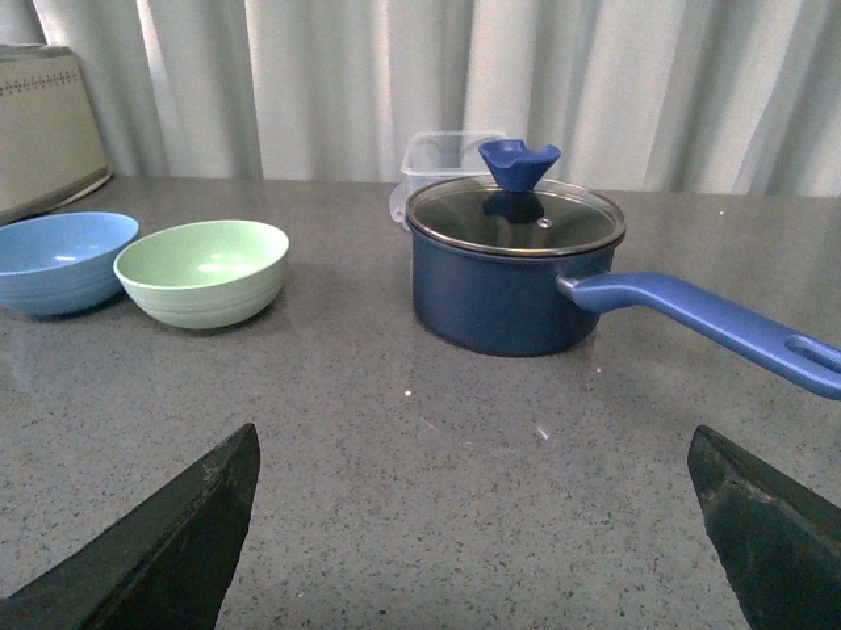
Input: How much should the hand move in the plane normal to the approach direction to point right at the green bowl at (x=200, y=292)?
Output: It's 0.16 m left and 0.10 m down.
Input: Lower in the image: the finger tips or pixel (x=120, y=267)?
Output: The finger tips are lower in the image.
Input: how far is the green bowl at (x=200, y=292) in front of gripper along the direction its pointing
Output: I'd say 0.25 m.
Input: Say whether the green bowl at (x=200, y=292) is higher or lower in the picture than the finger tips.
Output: In the picture, the green bowl at (x=200, y=292) appears higher than the finger tips.
